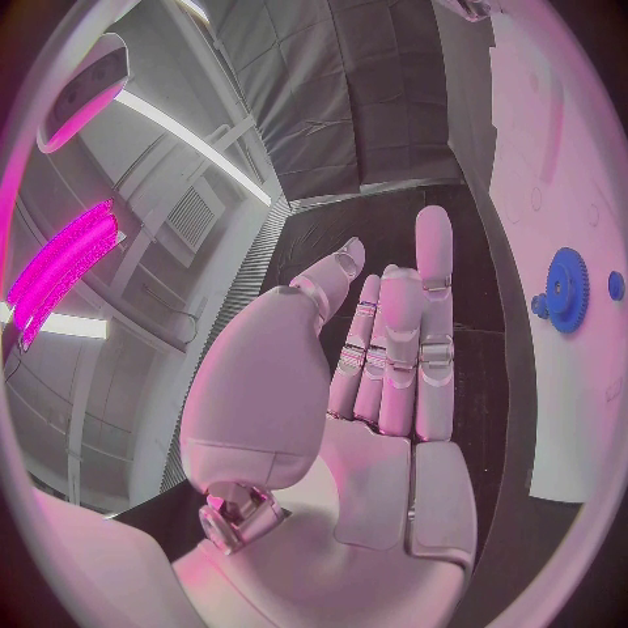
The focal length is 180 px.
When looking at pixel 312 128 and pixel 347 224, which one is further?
pixel 347 224

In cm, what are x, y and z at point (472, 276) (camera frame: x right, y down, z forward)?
(75.4, -15.1, 65.8)

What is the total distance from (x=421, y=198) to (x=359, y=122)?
52.9cm

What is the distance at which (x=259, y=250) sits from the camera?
1.604 m

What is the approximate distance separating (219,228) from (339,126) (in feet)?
5.860

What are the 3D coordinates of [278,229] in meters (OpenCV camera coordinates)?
(-0.371, -0.652, 1.585)

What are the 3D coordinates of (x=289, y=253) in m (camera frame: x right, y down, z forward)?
(-0.213, -0.388, 1.337)

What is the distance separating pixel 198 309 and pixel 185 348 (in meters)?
0.369

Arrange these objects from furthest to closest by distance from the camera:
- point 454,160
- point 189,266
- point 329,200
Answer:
point 189,266 > point 329,200 > point 454,160

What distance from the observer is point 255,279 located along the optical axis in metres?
1.457

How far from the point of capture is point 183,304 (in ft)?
5.623

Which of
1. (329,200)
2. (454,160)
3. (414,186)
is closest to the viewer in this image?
(454,160)

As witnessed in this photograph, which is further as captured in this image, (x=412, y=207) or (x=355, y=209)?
(x=355, y=209)

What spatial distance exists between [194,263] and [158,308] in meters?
0.592

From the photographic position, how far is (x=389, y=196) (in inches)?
40.89

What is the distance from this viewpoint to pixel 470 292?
64.8 centimetres

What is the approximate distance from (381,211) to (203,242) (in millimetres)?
1982

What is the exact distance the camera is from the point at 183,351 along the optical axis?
1.474 m

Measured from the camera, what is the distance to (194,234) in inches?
67.64

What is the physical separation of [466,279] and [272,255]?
1.366 m

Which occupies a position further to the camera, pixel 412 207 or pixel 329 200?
pixel 329 200

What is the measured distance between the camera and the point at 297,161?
1067mm

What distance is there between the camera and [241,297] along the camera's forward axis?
4.861ft
